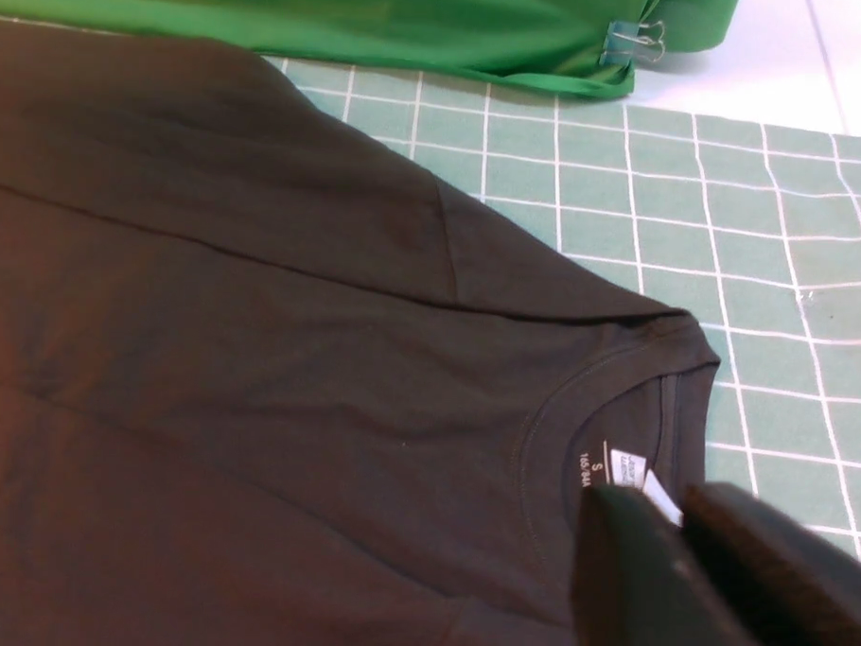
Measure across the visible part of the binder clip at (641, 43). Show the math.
Actual span ≈ 4.2 cm
Edges: (604, 43), (663, 43)
Apparent span = 663 − 604 = 59 px
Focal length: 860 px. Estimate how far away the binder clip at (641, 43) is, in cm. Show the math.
Depth = focal length × actual span ÷ apparent span = 860 × 4.2 ÷ 59 = 61.2 cm
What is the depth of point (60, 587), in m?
0.386
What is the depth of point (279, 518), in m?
0.411
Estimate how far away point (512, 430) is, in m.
0.448
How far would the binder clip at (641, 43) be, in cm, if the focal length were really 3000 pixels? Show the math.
Depth = focal length × actual span ÷ apparent span = 3000 × 4.2 ÷ 59 = 213.6 cm
